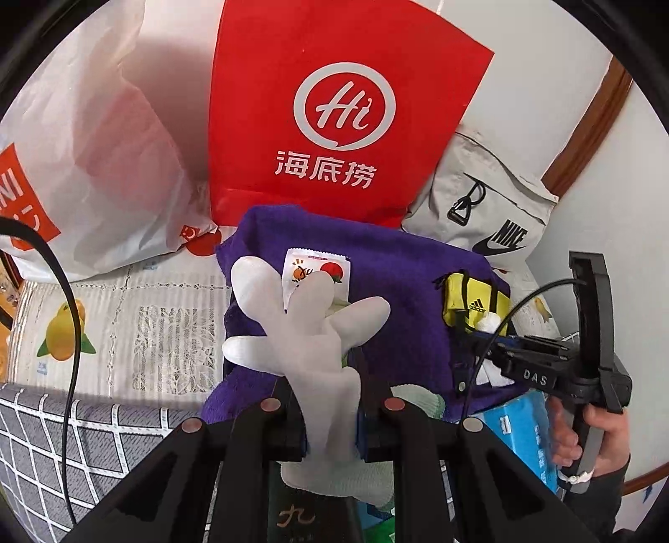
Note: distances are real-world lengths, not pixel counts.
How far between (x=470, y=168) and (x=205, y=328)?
0.346m

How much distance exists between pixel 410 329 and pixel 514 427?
15.4 centimetres

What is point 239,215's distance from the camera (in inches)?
10.33

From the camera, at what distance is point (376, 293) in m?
0.273

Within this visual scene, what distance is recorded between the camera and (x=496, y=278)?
0.318 metres

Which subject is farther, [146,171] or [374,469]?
[146,171]

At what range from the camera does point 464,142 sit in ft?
0.803

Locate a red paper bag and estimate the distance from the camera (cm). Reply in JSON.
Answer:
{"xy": [335, 125], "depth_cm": 18.6}

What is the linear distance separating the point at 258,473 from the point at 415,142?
261 mm

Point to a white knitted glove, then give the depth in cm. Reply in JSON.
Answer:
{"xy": [310, 334], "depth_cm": 9.6}

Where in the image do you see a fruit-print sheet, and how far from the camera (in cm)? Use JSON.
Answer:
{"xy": [126, 326], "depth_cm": 17.6}

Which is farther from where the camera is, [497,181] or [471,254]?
[471,254]

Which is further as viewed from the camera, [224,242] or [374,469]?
[224,242]

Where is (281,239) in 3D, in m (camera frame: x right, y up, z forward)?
(-0.050, 0.052, 0.258)

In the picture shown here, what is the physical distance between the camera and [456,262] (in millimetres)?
318

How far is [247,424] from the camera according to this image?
2.61 inches

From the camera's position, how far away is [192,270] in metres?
0.229

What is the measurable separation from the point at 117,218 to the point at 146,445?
17.2 centimetres

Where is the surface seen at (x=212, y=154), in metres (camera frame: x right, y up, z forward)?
(-0.108, 0.125, 0.195)

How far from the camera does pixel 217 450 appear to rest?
0.206 feet

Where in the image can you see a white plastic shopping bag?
(84, 176)
